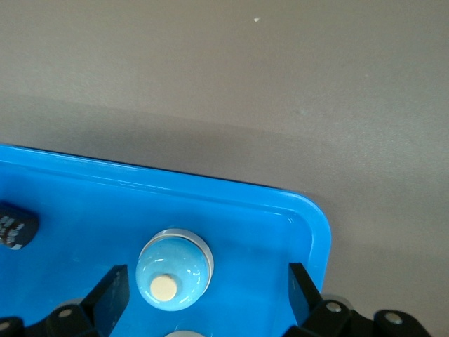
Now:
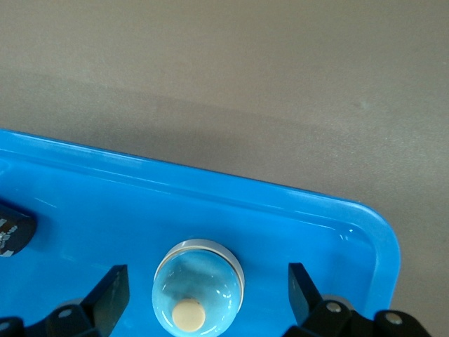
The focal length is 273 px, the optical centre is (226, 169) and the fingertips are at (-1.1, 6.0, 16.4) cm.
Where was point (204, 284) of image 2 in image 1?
[176, 264]
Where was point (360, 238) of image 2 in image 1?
[300, 221]
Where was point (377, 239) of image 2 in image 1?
[312, 222]
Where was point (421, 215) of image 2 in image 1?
[355, 201]
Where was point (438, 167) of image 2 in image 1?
[367, 160]
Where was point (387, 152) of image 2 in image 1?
[325, 149]
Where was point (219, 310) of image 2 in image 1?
[189, 284]
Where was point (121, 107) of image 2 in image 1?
[105, 121]
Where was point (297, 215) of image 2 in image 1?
[254, 206]
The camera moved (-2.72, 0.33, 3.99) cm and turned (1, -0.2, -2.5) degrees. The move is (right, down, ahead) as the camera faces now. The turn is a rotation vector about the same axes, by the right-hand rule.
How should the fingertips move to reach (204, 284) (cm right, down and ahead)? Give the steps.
Same point in image 1: (176, 264)
Lens distortion: small
Without the rotation = (176, 264) rotated by (-1, 0.2, 2.5) degrees = (172, 267)
Disparity in x = 172 - 204 = -32 px
Pixels from centre = 172 - 226 = -54 px
Depth = (focal length * move right - pixels from centre * move ahead) / disparity = (273 * (-2.72) - (-54) * 3.99) / (-32) = (-742.56 - (-215.46)) / (-32) = -527.1 / (-32) = 16.5 cm
Right of the camera = (x - centre x) * depth / focal length = (204 - 226) * 16.5 / 273 = -1.3 cm
Down from the camera = (y - centre y) * depth / focal length = (284 - 169) * 16.5 / 273 = 7.0 cm
From the fingertips = (right, down, depth) - fingertips = (-1.3, 7.0, 16.5) - (-1.1, 6.0, 16.4) = (-0.2, 1.0, 0.1) cm
Is that point where the fingertips would close? maybe
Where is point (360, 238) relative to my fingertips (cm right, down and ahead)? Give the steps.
Same point in image 1: (300, 221)
Lens distortion: small
Without the rotation = (300, 221) rotated by (-1, 0.2, 2.5) degrees = (299, 229)
Disparity in x = 299 - 360 = -61 px
Pixels from centre = 299 - 226 = 73 px
Depth = (focal length * move right - pixels from centre * move ahead) / disparity = (273 * (-2.72) - 73 * 3.99) / (-61) = (-742.56 - 291.27) / (-61) = -1033.83 / (-61) = 16.9 cm
Right of the camera = (x - centre x) * depth / focal length = (360 - 226) * 16.9 / 273 = 8.3 cm
Down from the camera = (y - centre y) * depth / focal length = (238 - 169) * 16.9 / 273 = 4.3 cm
From the fingertips = (right, down, depth) - fingertips = (8.3, 4.3, 16.9) - (-1.1, 6.0, 16.4) = (9.4, -1.7, 0.5) cm
Is that point where the fingertips would close? no
